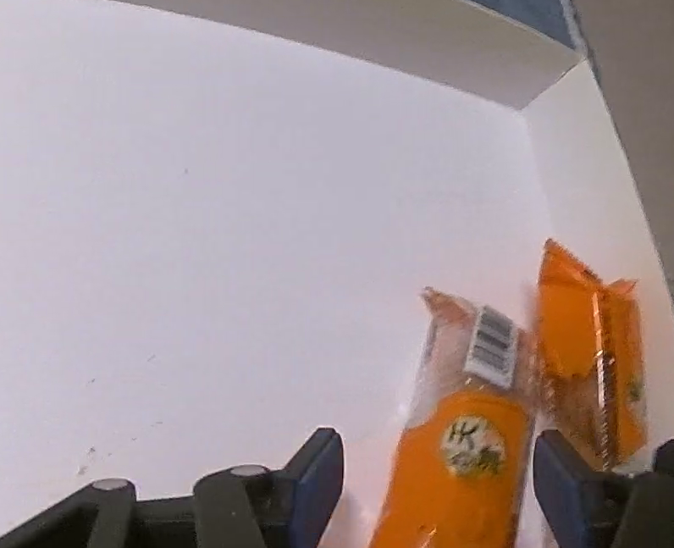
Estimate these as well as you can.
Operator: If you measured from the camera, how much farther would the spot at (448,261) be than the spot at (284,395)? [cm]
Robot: About 5.9 centimeters.
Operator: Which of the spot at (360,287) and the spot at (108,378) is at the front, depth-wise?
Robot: The spot at (108,378).
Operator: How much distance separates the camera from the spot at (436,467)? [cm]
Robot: About 18.8 centimeters.
